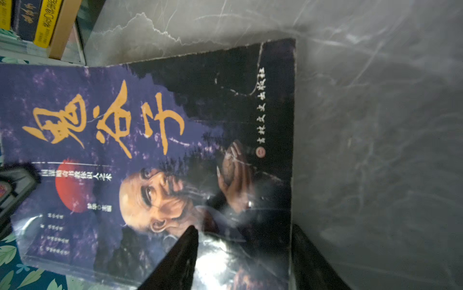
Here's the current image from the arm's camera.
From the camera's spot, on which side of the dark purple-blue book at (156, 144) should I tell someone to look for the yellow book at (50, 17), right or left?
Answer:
left
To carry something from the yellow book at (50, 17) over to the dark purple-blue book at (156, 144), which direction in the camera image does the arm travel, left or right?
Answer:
right
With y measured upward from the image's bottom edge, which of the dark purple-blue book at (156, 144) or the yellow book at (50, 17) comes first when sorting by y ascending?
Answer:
the dark purple-blue book
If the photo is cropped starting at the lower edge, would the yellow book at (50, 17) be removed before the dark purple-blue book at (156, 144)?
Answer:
no
